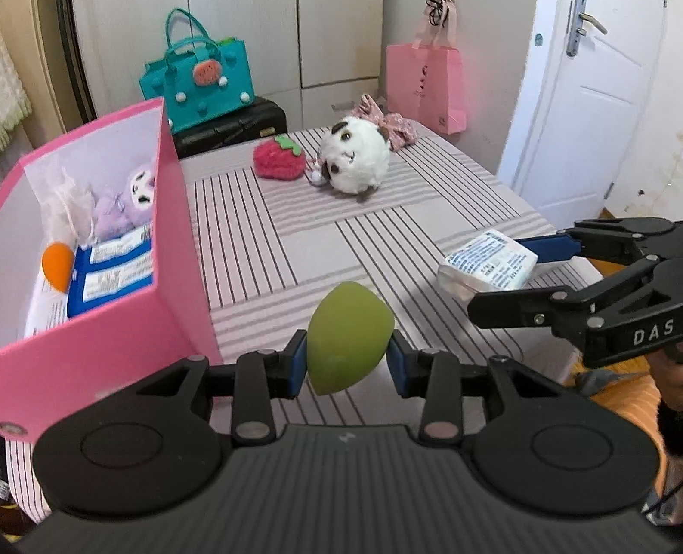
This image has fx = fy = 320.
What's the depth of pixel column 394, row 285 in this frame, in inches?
9.8 inches or so.
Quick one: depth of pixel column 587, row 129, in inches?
It's 30.9 inches away.
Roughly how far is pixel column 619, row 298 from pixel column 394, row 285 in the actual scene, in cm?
Estimated: 16.9 centimeters.
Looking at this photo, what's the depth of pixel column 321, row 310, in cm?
The camera is 14.6 centimeters from pixel column 321, row 310.
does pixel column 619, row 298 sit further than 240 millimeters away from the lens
no
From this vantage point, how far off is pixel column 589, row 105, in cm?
70.7 centimeters.
